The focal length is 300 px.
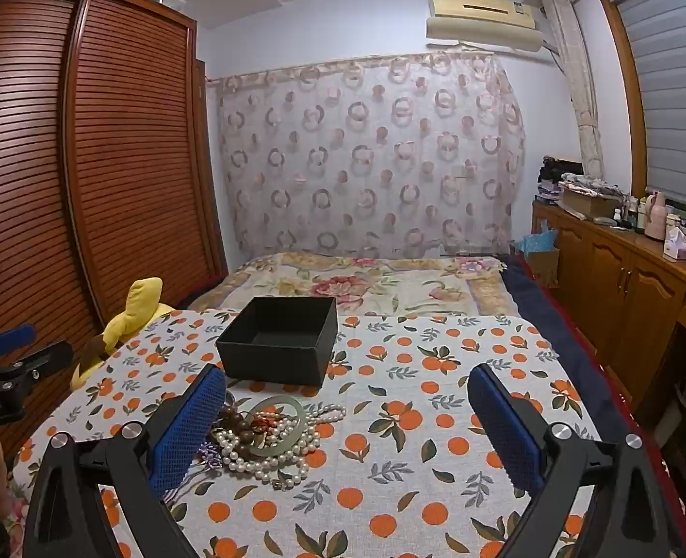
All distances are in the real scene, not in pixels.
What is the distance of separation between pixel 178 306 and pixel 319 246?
4.422ft

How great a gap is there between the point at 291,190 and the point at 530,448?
2281 mm

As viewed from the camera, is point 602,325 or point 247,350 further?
point 602,325

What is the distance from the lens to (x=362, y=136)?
196.3cm

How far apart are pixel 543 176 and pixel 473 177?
0.562 m

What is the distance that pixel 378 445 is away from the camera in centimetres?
24.7

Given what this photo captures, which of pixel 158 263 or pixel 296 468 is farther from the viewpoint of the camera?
pixel 158 263

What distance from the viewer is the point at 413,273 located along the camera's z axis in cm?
135.9

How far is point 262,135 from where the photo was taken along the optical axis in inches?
80.66

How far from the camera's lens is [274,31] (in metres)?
1.723

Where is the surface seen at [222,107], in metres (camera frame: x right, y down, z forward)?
(-0.974, -1.385, 1.988)

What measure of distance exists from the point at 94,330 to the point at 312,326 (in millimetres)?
837

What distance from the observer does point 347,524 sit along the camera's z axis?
17.3cm

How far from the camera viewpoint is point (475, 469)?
0.205 meters

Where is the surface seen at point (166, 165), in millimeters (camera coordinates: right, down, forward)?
(-749, -484, 1042)

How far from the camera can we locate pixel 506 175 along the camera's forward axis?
1.838 m

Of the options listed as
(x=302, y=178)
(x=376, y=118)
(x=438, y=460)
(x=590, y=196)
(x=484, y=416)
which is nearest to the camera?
(x=484, y=416)

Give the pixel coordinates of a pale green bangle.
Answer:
[278, 425]
